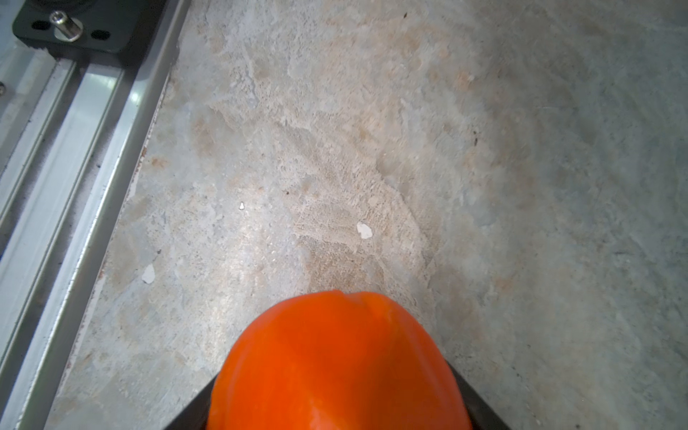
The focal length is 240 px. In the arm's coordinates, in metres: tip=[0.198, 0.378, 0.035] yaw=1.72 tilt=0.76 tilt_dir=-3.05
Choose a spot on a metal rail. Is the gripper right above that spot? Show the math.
Metal rail: at (74, 148)
Spot straight below the gripper: (332, 355)
Error right in the picture ≈ -0.150 m
Error up in the picture ≈ 0.101 m
Picture right, in the arm's axes = (cos(yaw), sin(yaw)) = (cos(1.72), sin(1.72)) = (-0.149, 0.989)
Picture up, in the arm's axes = (-sin(yaw), cos(yaw)) = (-0.989, -0.149)
Move = error right × picture right + error up × picture up = -0.150 × (-0.149, 0.989) + 0.101 × (-0.989, -0.149) = (-0.078, -0.163) m
Target = tip + move = (0.198, 0.378) + (-0.078, -0.163) = (0.120, 0.215) m
Distance to move = √((-0.078)² + (-0.163)²) = 0.181 m
Lined up (within 0.02 m)? 0.181 ≥ 0.02, so no
